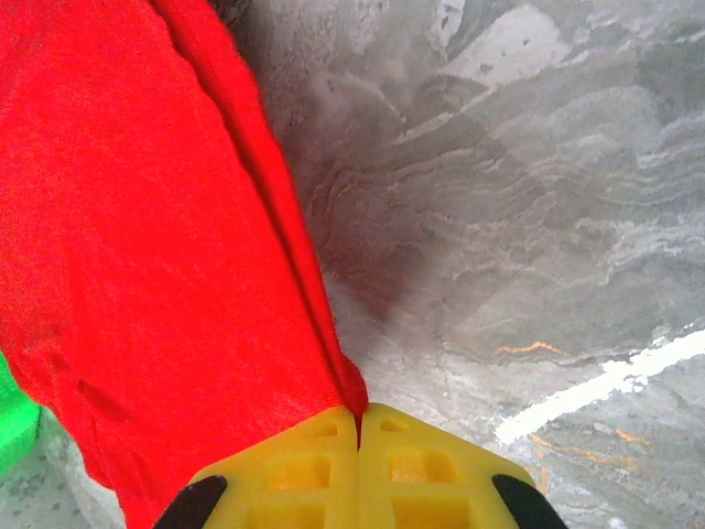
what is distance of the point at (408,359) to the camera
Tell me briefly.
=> The point at (408,359) lies at roughly 18.8 cm from the camera.
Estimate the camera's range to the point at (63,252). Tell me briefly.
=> The point at (63,252) lies at roughly 29.2 cm from the camera.
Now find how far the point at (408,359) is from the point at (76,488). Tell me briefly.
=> The point at (408,359) lies at a distance from the point at (76,488) of about 71.8 cm.
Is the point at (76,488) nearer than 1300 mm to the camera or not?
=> Yes.
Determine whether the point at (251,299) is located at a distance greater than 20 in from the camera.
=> No.
